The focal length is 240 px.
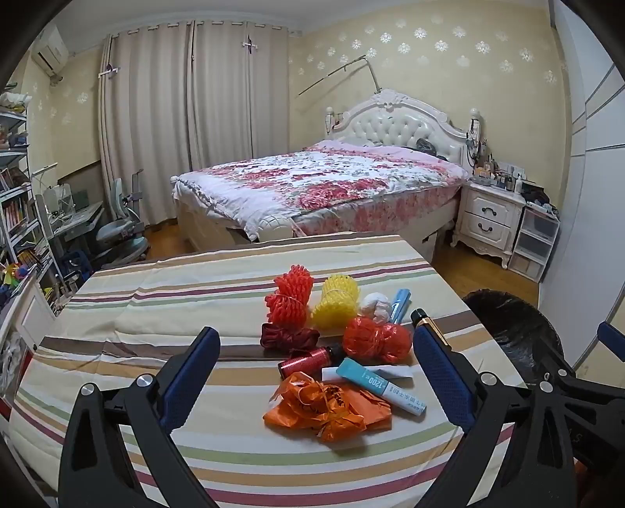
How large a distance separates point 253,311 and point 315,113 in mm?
3330

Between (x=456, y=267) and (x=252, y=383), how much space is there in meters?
1.700

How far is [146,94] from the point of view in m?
1.641

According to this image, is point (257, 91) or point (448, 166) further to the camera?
point (257, 91)

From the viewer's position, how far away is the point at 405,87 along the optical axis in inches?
73.33

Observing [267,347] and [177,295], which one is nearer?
[267,347]

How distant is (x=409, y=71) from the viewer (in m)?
1.737

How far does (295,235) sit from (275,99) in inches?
118.57

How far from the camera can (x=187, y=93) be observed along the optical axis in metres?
1.921

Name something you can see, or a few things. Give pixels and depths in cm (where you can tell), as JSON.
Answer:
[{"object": "striped tablecloth", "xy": [164, 312], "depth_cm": 31.5}, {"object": "yellow foam net", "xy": [338, 301]}, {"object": "orange plastic bag", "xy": [328, 406], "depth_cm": 17.1}, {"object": "striped table", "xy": [116, 312], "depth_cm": 30.5}, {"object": "smooth plastic teal tube", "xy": [381, 384], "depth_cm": 19.9}, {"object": "red foam net", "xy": [289, 299]}]

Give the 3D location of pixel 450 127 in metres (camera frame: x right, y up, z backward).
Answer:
(1.229, 1.234, -1.683)

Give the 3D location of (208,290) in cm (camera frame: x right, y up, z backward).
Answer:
(-17.7, -4.7, -36.4)

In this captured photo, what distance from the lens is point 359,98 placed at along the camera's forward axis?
2.327 meters

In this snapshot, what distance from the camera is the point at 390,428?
17.4 centimetres

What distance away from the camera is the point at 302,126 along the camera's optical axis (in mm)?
3114

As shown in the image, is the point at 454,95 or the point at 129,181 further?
the point at 129,181

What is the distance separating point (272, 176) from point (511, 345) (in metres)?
1.178

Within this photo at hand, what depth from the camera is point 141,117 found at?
174.1 centimetres
